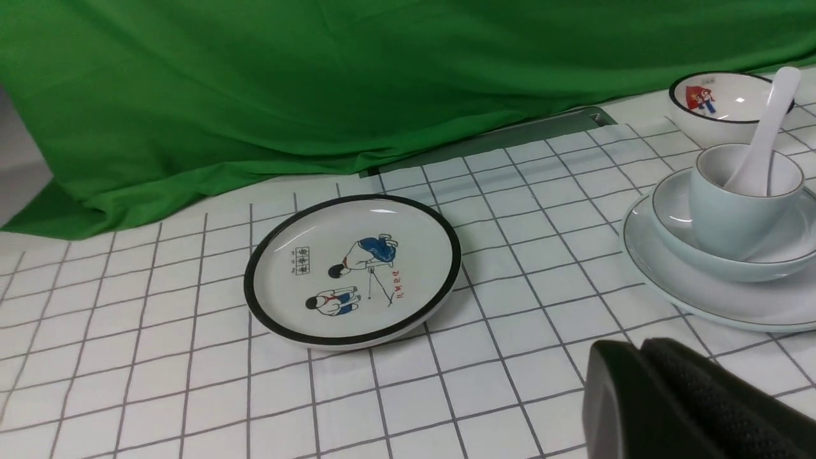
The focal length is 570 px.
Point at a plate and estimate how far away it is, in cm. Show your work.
Location: (352, 268)
Endpoints: (248, 305), (458, 239)
Span in the image = √((458 − 248)² + (305 − 239)²) = 220 px
Real span ≈ 18.4 cm
Distance = focal length × real span / span in the image = 570 × 18.4 / 220 = 47.7 cm
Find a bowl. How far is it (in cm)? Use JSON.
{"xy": [718, 99], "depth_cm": 63.0}
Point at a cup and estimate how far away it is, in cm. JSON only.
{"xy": [735, 218], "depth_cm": 42.5}
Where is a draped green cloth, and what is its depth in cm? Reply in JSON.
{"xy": [185, 97], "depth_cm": 59.5}
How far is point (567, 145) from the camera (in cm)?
62.8
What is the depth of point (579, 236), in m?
0.518
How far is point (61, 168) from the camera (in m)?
0.614
